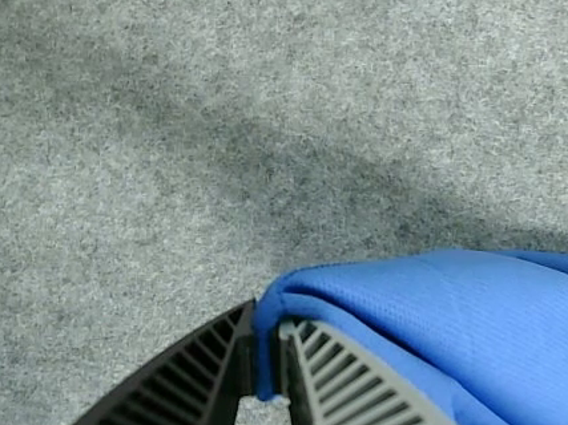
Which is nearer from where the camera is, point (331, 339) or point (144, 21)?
point (331, 339)

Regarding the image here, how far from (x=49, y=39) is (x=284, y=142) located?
0.347 feet

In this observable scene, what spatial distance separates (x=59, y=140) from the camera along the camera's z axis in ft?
0.830

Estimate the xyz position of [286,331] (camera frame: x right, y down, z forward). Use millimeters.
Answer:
(1, 25, 125)

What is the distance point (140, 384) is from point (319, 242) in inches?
6.36

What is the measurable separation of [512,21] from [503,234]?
0.093 metres

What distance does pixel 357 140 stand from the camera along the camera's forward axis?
26.0 cm

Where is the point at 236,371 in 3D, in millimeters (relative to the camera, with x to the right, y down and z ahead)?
(-9, 31, 119)

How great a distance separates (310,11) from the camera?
0.262 meters

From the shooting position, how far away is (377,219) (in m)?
0.259

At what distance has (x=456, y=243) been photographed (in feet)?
0.857

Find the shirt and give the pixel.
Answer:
(504, 351)

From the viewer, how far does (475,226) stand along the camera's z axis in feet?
0.858

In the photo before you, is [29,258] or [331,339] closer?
[331,339]

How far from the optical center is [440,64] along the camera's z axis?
0.872 feet

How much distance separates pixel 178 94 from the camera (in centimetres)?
25.5

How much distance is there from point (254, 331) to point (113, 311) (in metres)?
0.139
